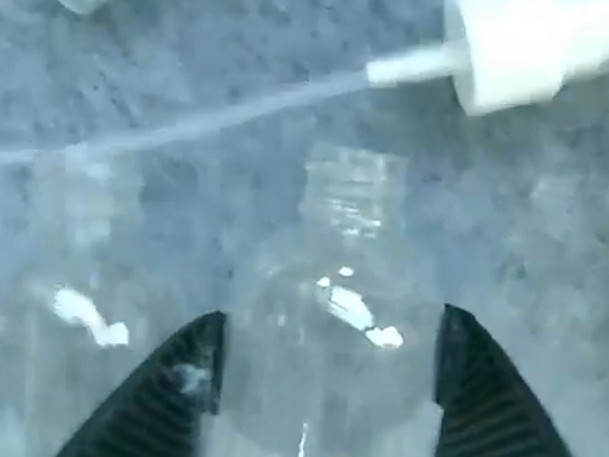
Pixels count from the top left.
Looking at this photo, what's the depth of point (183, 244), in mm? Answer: approx. 138 millimetres
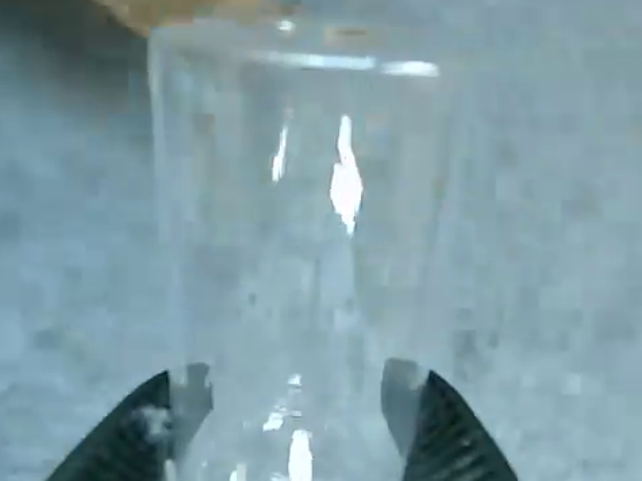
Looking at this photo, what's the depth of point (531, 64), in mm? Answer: approx. 221 millimetres
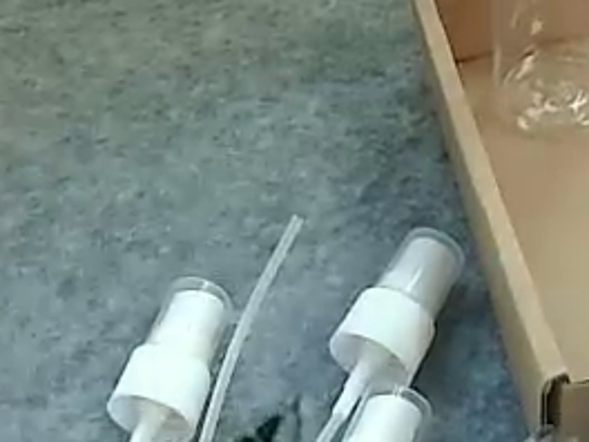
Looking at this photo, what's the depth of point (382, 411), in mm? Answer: approx. 238 millimetres
